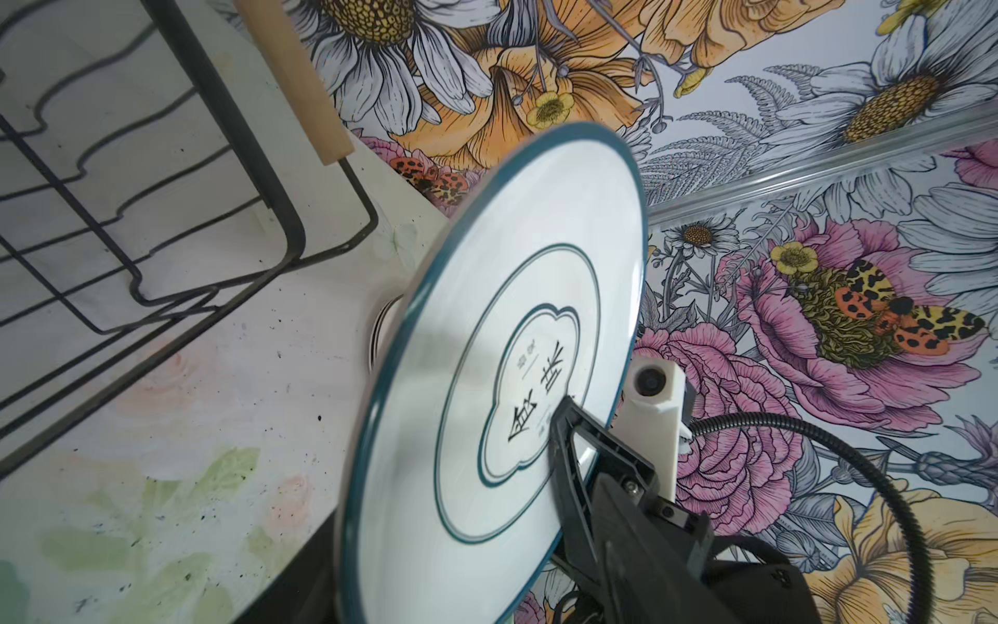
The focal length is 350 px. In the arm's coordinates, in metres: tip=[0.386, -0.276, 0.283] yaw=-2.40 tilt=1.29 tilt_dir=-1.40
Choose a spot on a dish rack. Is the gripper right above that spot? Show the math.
Dish rack: pixel (185, 310)
Spot straight below the gripper: (72, 503)
Offset right in the image ≈ 0.014 m
Offset up in the image ≈ 0.124 m
Image right, in the arm's axes = (cos(yaw), sin(yaw)) = (cos(-2.40), sin(-2.40)) = (-0.737, -0.675)
Image up, in the arm's axes = (-sin(yaw), cos(yaw)) = (0.675, -0.737)
Move = offset right × image right + offset up × image up = 0.014 × (-0.737, -0.675) + 0.124 × (0.675, -0.737) = (0.073, -0.101) m
New position = tip + move = (0.386, -0.276) + (0.073, -0.101) = (0.459, -0.377) m
Length of the move = √(0.073² + (-0.101)²) = 0.125 m
Lined up (within 0.02 m)? 0.125 ≥ 0.02, so no
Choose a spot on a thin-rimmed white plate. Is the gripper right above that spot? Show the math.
Thin-rimmed white plate: pixel (511, 332)
Spot straight below the gripper: (72, 503)
Offset right in the image ≈ -0.003 m
Offset up in the image ≈ 0.043 m
Image right, in the arm's axes = (cos(yaw), sin(yaw)) = (cos(-2.40), sin(-2.40)) = (-0.737, -0.675)
Image up, in the arm's axes = (-sin(yaw), cos(yaw)) = (0.675, -0.737)
Move = offset right × image right + offset up × image up = -0.003 × (-0.737, -0.675) + 0.043 × (0.675, -0.737) = (0.031, -0.030) m
New position = tip + move = (0.386, -0.276) + (0.031, -0.030) = (0.417, -0.306) m
Length of the move = √(0.031² + (-0.030)²) = 0.043 m
Lined up (within 0.02 m)? 0.043 ≥ 0.02, so no
